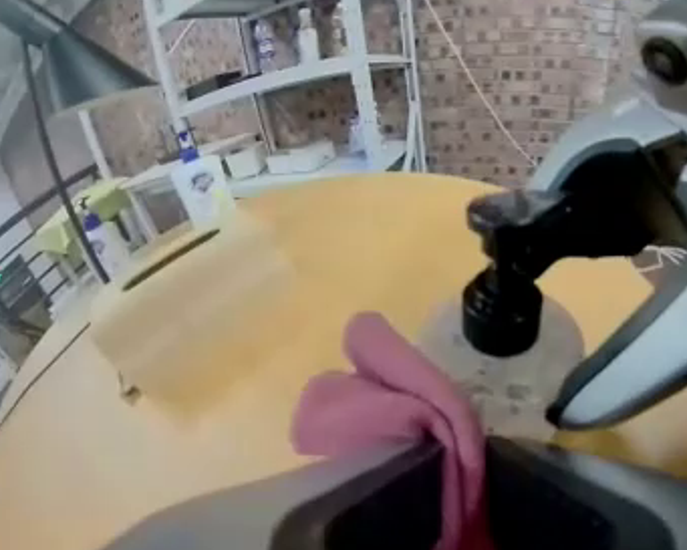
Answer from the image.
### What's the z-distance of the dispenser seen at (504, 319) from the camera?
83mm

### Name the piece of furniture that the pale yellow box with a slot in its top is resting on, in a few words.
The yellow-orange table

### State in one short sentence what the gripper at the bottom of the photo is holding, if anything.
The gripper is holding a pink cloth.

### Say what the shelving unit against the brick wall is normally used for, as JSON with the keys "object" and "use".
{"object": "shelving unit", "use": "storing items"}

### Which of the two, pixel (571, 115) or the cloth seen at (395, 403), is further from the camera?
pixel (571, 115)

